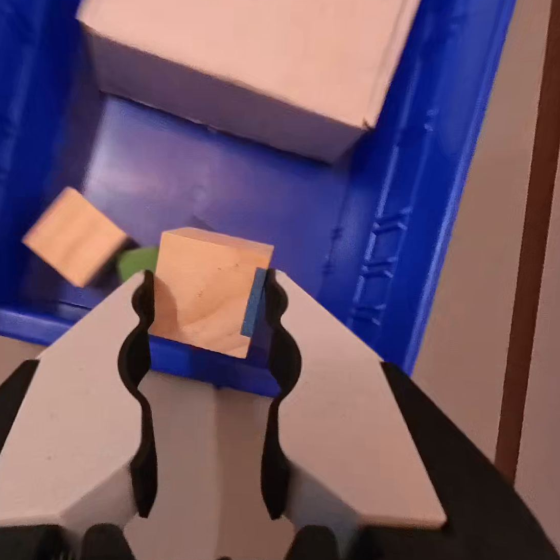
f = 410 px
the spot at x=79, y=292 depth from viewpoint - 244 mm.
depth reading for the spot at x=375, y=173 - 250 mm.
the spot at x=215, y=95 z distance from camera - 227 mm.
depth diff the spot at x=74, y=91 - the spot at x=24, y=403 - 173 mm.
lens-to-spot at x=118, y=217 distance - 249 mm.
